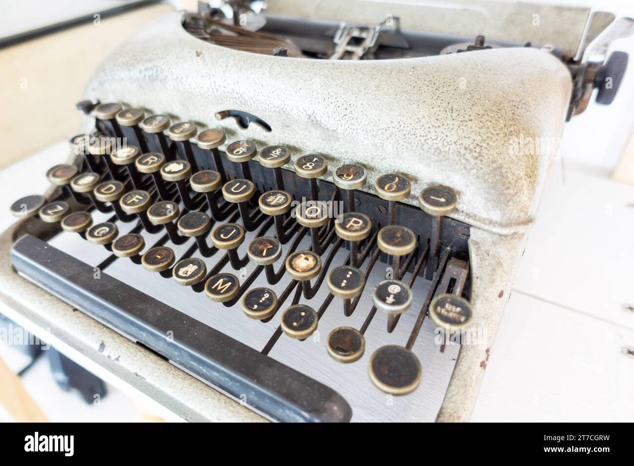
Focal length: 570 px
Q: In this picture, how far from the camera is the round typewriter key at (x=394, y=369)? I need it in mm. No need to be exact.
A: 187 mm.
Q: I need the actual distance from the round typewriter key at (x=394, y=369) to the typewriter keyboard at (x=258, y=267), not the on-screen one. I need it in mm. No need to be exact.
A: 81 mm.
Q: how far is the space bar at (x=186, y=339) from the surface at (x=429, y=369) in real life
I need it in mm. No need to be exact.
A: 96 mm.
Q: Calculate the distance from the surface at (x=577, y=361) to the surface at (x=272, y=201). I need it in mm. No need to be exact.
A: 140 mm.
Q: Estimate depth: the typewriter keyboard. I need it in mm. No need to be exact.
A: 242 mm.
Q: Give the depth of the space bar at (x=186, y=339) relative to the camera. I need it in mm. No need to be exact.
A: 213 mm.
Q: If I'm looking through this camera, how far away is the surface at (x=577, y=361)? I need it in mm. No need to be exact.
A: 232 mm.
